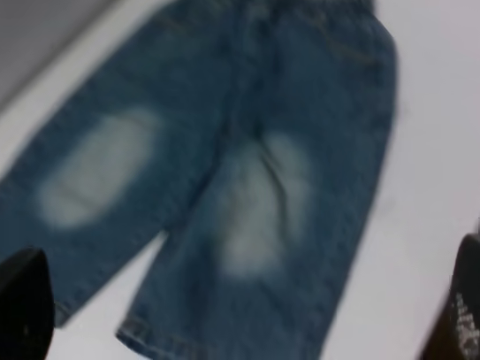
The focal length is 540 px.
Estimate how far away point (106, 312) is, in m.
0.450
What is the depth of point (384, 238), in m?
0.458
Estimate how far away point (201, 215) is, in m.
0.480
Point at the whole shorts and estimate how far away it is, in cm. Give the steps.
Pixel: (228, 134)
Edge pixels: (62, 106), (367, 212)
Apparent size = sqrt((367 - 62)^2 + (212 - 106)^2) = 323 px
Actual size: about 31.8 cm
Distance = focal length * actual size / apparent size = 540 * 31.8 / 323 = 53.2 cm
